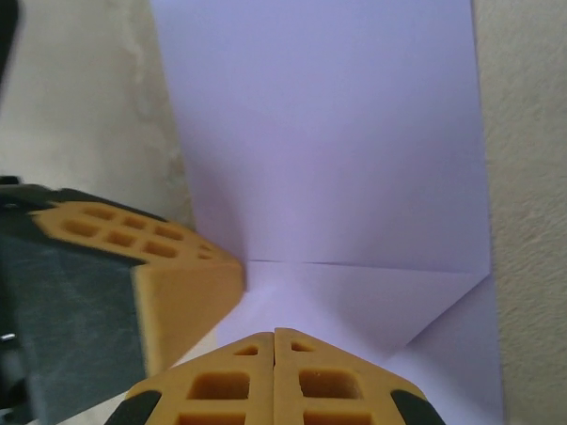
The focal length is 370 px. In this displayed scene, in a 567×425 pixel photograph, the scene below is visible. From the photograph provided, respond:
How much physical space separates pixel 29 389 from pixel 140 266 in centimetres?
4.5

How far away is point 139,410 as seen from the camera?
2.27 inches

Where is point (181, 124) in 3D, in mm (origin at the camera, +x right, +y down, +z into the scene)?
(-38, -33, 138)

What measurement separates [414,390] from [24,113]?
28.1 centimetres

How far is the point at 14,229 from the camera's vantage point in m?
0.09

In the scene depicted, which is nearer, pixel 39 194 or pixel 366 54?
pixel 366 54

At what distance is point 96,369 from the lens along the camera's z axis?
3.89 inches

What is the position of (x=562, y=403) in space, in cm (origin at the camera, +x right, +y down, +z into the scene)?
(5.7, 3.9, 7.6)

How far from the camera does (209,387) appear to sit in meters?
0.07

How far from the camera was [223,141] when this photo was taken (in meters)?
0.13

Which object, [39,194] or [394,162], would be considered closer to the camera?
[394,162]

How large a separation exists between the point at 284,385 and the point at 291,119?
0.231 ft

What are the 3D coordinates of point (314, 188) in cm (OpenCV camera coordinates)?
(0.9, -0.7, 10.6)

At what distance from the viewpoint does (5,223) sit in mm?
96

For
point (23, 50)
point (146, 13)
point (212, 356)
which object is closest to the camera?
point (212, 356)

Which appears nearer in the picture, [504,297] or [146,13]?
[504,297]

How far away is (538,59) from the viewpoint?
69 mm

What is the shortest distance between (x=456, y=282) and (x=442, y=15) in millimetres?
58

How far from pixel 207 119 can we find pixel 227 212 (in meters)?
0.03

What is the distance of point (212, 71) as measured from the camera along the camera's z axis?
12.4cm

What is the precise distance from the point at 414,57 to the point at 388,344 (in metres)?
0.07

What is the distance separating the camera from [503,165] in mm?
76

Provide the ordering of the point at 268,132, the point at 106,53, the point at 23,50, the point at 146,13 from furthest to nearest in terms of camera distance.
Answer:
the point at 23,50 → the point at 106,53 → the point at 146,13 → the point at 268,132
